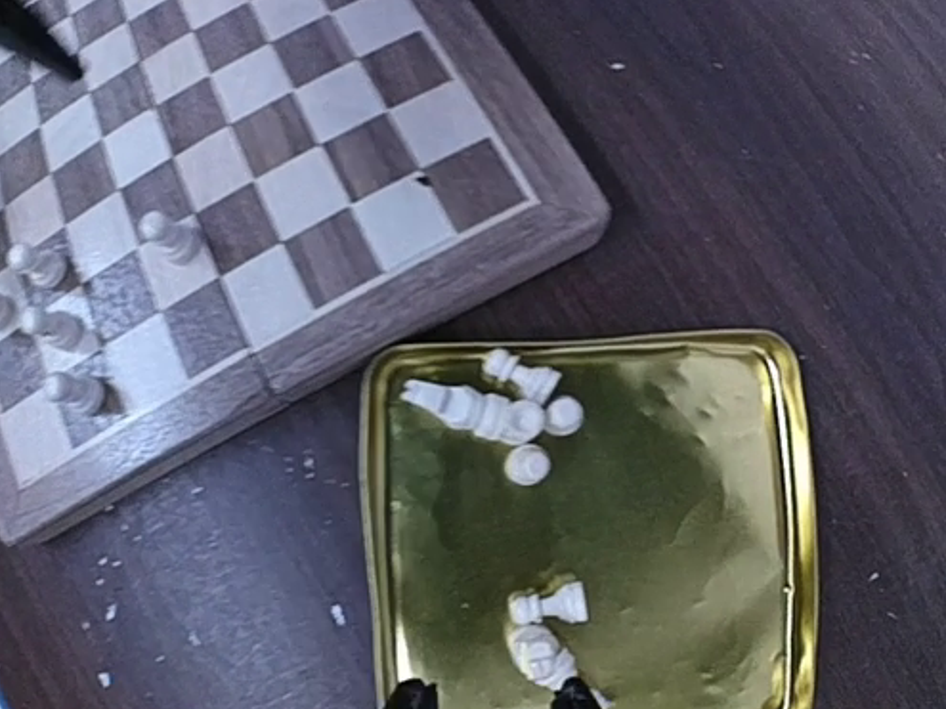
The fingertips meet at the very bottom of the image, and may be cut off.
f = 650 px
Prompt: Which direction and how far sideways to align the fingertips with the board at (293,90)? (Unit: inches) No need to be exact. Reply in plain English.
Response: The lateral shift required before the jaws line up with the board at (293,90) is 3 inches to the left.

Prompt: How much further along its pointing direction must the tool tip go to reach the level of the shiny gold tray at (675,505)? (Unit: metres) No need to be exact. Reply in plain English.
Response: In the pointing direction, the distance still to close between the jaws and the shiny gold tray at (675,505) is 0.14 metres.

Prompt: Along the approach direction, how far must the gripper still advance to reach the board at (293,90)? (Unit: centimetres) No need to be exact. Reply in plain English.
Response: The axial distance from the jaws to the board at (293,90) is 21 centimetres.

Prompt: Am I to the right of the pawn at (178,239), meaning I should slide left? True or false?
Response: true

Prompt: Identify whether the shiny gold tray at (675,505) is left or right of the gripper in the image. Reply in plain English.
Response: Relative to the end effector, the shiny gold tray at (675,505) falls on the right.

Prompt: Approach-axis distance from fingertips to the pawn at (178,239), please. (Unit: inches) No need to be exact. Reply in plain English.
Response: Projected onto the approach axis, the distance from the fingertips to the pawn at (178,239) comes to 6 inches.

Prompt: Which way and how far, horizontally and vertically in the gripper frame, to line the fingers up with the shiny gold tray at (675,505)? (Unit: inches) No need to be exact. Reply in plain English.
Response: To line the gripper up with the shiny gold tray at (675,505) in its own frame, it should move 3 inches to the right and 3 inches down.

